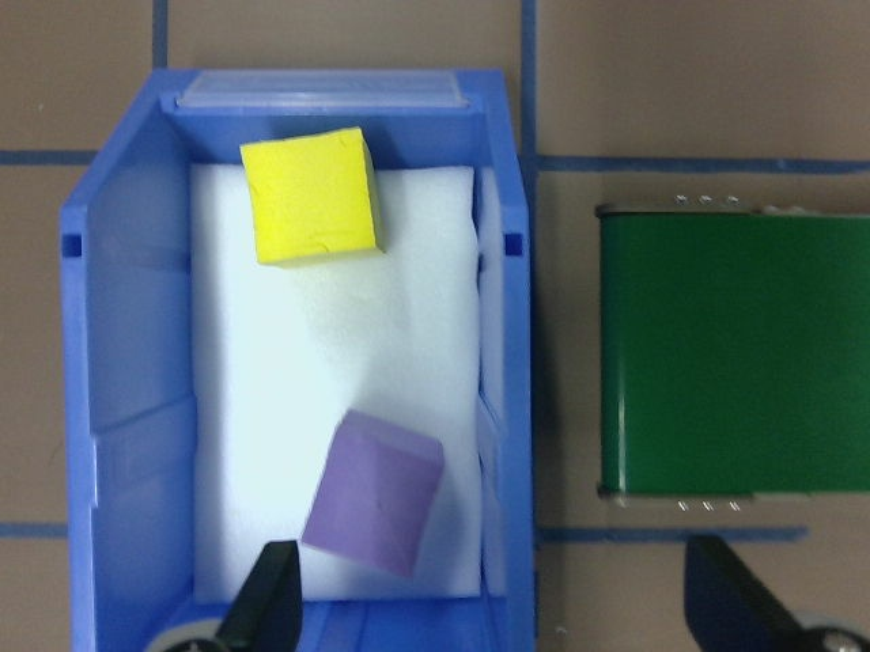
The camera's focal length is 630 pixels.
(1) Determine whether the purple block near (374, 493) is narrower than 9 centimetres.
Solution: Yes.
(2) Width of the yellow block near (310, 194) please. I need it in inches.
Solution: 2.5
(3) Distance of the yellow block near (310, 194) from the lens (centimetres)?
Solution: 31.9
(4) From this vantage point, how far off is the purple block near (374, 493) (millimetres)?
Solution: 328
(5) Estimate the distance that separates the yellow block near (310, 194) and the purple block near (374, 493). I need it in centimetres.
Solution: 15.7
